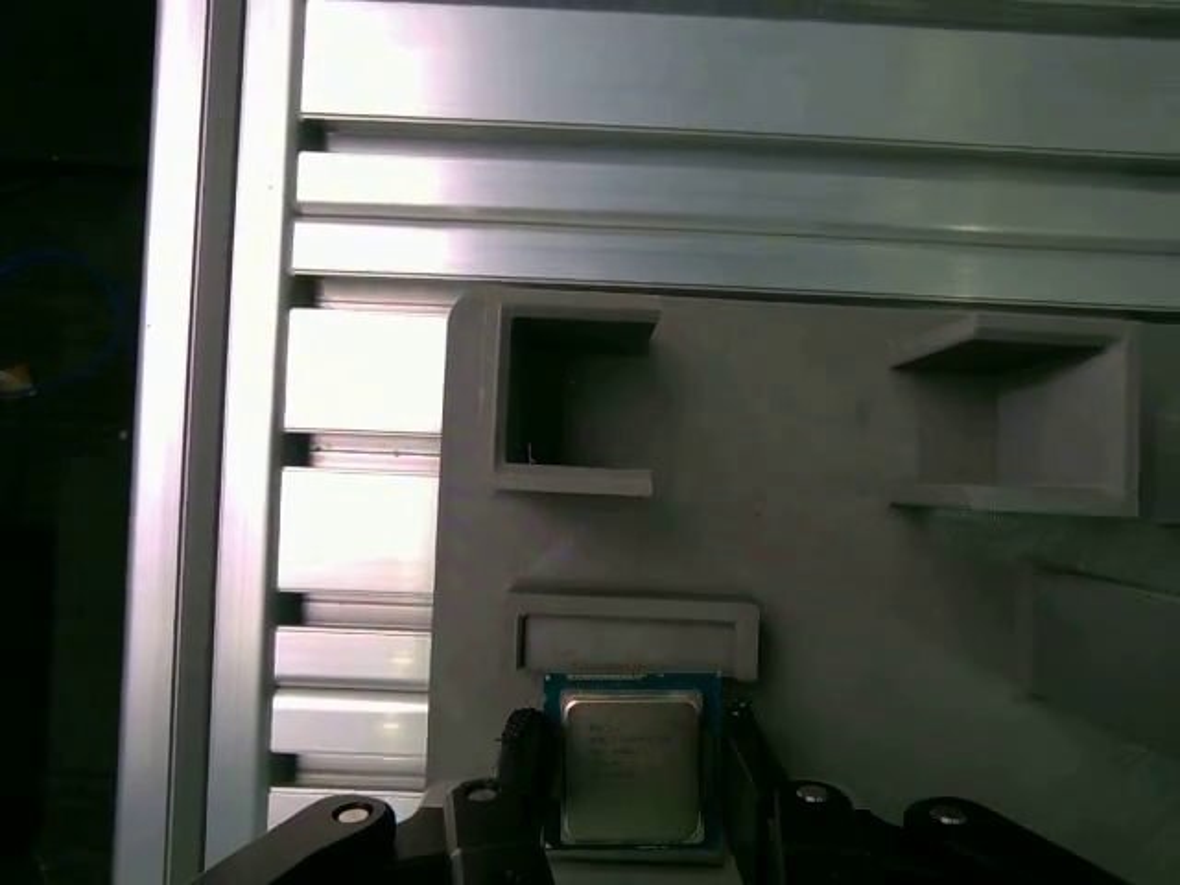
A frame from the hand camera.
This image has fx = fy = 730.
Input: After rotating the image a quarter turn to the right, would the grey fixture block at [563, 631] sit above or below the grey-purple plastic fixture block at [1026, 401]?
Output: above
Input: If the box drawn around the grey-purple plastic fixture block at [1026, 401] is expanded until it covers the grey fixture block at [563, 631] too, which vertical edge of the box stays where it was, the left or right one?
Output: right
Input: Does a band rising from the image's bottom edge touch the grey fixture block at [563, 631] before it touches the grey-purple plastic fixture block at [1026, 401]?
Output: yes
